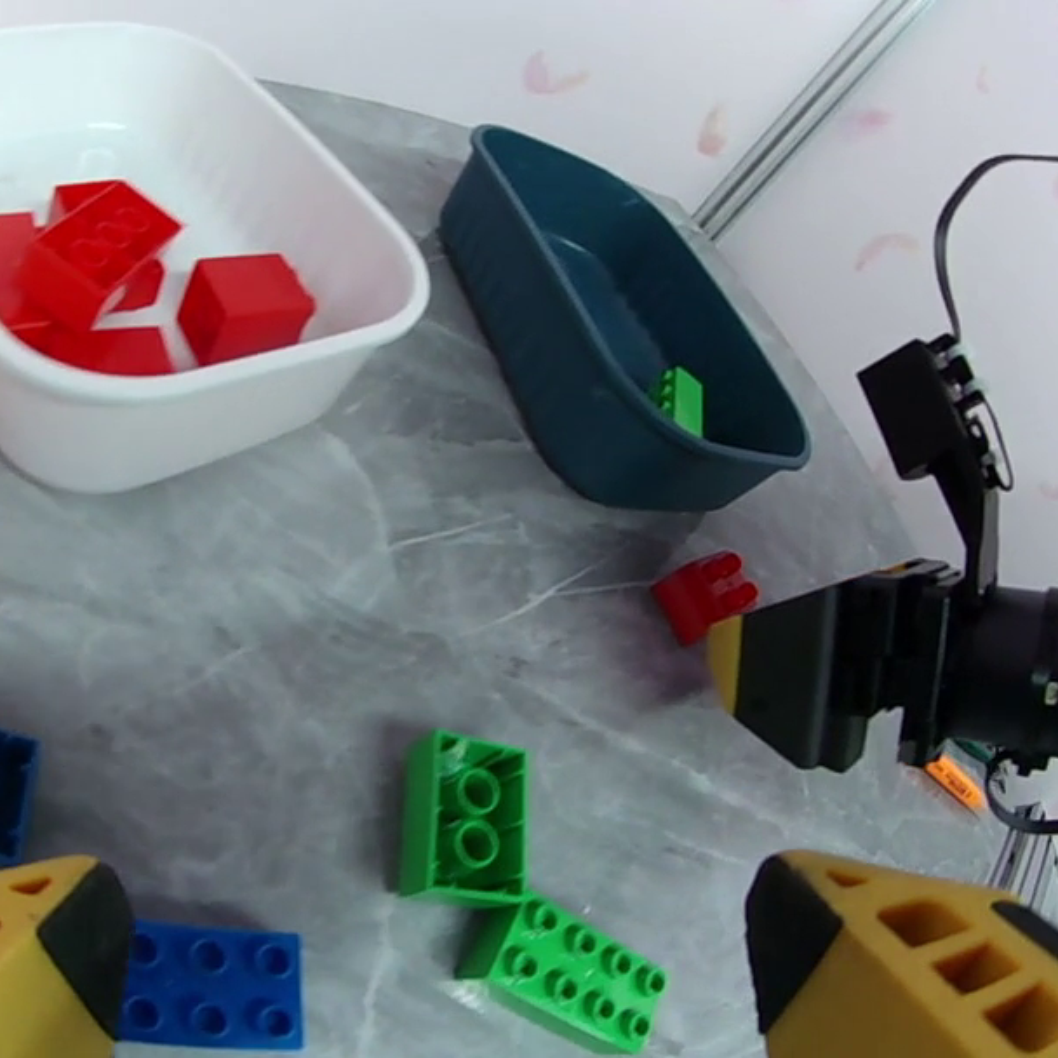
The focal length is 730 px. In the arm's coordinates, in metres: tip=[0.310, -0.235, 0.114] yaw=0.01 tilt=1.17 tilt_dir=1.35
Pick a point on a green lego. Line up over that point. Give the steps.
Green lego: pixel (465, 783)
Spot straight below the gripper: (276, 939)
Error right in the image ≈ 0.056 m
Error up in the image ≈ 0.051 m
Image right, in the arm's axes = (cos(yaw), sin(yaw)) = (cos(0.01), sin(0.01)) = (1.000, 0.010)
Image up, in the arm's axes = (-sin(yaw), cos(yaw)) = (-0.010, 1.000)
Move = error right * image right + error up * image up = 0.056 * (1.000, 0.010) + 0.051 * (-0.010, 1.000) = (0.055, 0.052) m
Target = tip + move = (0.310, -0.235) + (0.055, 0.052) = (0.365, -0.183) m
Distance to move = sqrt(0.055^2 + 0.052^2) = 0.076 m
Lined up before moving (within 0.02 m)? 0.076 >= 0.02, so no
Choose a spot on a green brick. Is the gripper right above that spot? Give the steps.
Green brick: pixel (542, 961)
Spot straight below the gripper: (276, 939)
Error right in the image ≈ 0.077 m
Error up in the image ≈ -0.003 m
Image right, in the arm's axes = (cos(yaw), sin(yaw)) = (cos(0.01), sin(0.01)) = (1.000, 0.010)
Image up, in the arm's axes = (-sin(yaw), cos(yaw)) = (-0.010, 1.000)
Move = error right * image right + error up * image up = 0.077 * (1.000, 0.010) + (-0.003) * (-0.010, 1.000) = (0.077, -0.002) m
Target = tip + move = (0.310, -0.235) + (0.077, -0.002) = (0.387, -0.237) m
Distance to move = sqrt(0.077^2 + (-0.002)^2) = 0.077 m
Lined up (within 0.02 m)? 0.077 >= 0.02, so no
